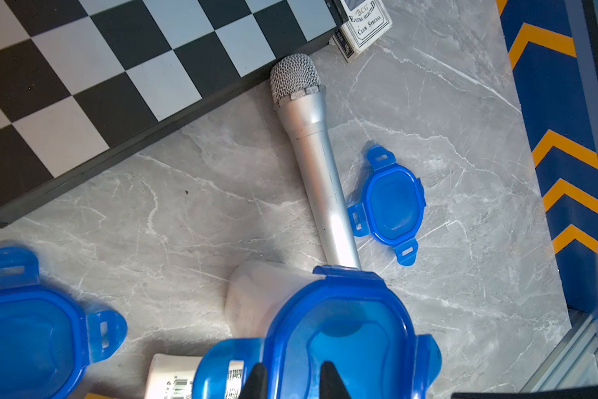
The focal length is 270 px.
Are the gripper and the lid located at column 339, row 346 aligned to within 10mm?
no
